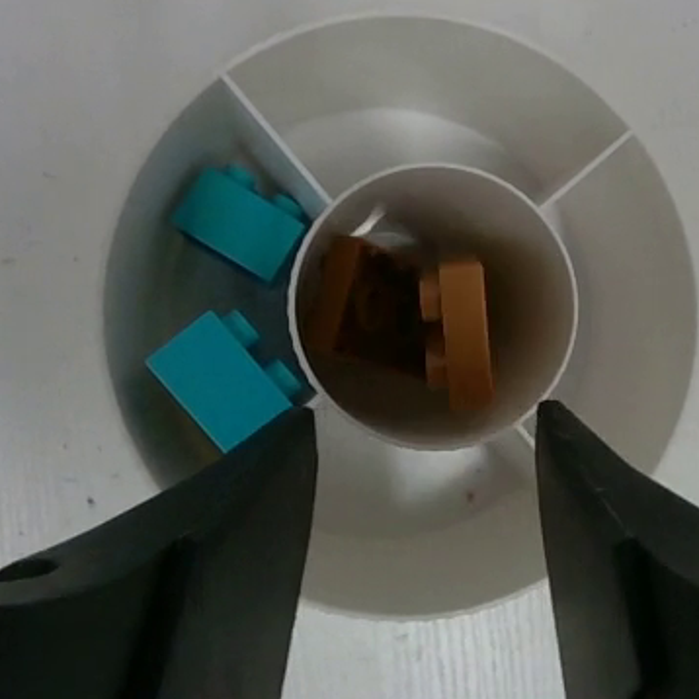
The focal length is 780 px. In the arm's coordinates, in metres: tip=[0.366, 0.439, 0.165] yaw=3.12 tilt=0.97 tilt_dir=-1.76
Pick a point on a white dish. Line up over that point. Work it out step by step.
White dish: pixel (432, 82)
Spot straight below the gripper: (404, 416)
Gap right in the image ≈ 0.018 m
Gap up in the image ≈ 0.096 m
Image right, in the arm's axes = (cos(yaw), sin(yaw)) = (cos(3.12), sin(3.12)) = (-1.000, 0.022)
Image up, in the arm's axes = (-sin(yaw), cos(yaw)) = (-0.022, -1.000)
Move = gap right × image right + gap up × image up = 0.018 × (-1.000, 0.022) + 0.096 × (-0.022, -1.000) = (-0.020, -0.096) m
Goal = tip + move = (0.366, 0.439) + (-0.020, -0.096) = (0.346, 0.343) m
Distance to move = √((-0.020)² + (-0.096)²) = 0.098 m
Lined up before the move (within 0.02 m)? 0.098 ≥ 0.02, so no
